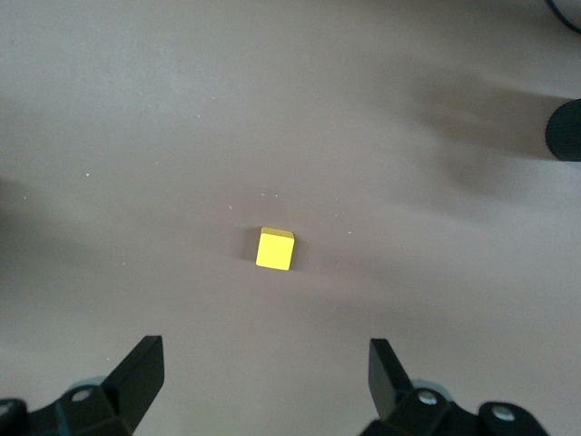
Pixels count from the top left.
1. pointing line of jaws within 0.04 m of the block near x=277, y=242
Yes
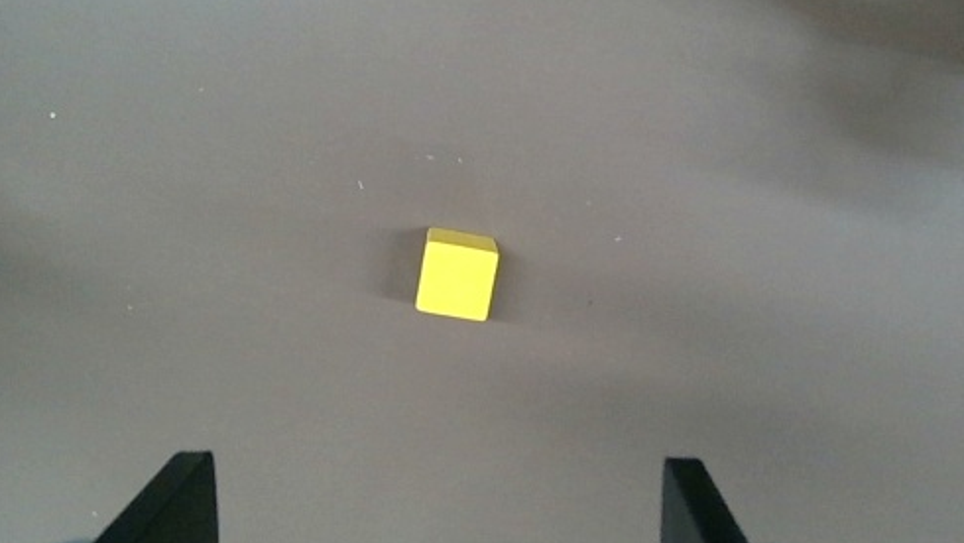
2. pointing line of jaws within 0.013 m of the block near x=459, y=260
No
